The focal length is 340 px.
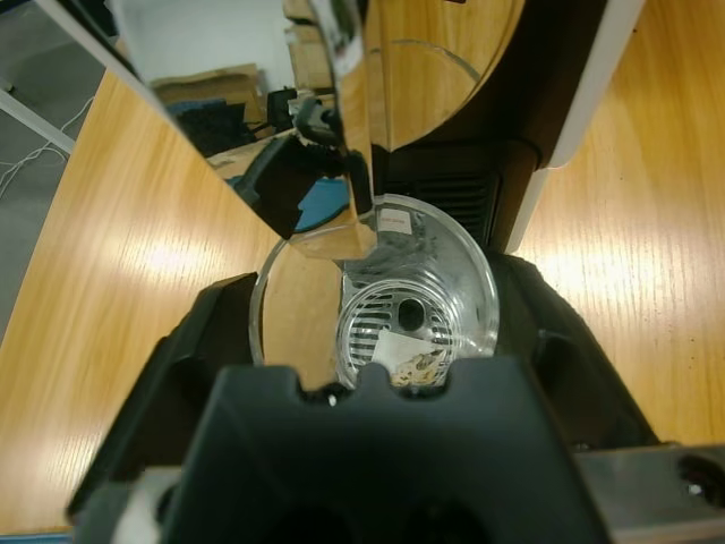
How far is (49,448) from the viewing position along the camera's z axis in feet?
0.796

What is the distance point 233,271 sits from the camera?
24.5 cm

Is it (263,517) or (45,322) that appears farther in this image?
(45,322)

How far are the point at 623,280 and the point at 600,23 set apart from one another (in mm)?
164

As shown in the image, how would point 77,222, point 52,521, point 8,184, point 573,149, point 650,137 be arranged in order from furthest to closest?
point 8,184
point 77,222
point 52,521
point 650,137
point 573,149

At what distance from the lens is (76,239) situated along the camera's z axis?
11.70 inches

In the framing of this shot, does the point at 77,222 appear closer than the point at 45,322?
No

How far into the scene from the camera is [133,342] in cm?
25.0

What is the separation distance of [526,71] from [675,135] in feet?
0.675

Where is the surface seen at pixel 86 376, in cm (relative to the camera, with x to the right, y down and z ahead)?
(-21.5, 6.3, 25.2)

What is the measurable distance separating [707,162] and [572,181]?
0.072m

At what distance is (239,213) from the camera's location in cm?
25.8

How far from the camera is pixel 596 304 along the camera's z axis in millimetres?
179

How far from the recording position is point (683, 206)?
18.1 cm

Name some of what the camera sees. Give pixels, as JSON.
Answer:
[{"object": "clear glass cup", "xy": [436, 243]}, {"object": "chrome spout", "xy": [341, 136]}, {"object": "metal drip grate", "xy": [380, 323]}]

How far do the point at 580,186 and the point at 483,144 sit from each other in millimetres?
156

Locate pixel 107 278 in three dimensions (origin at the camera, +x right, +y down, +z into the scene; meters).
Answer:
(-0.216, -0.013, 0.274)

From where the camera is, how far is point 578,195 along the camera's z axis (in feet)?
0.646
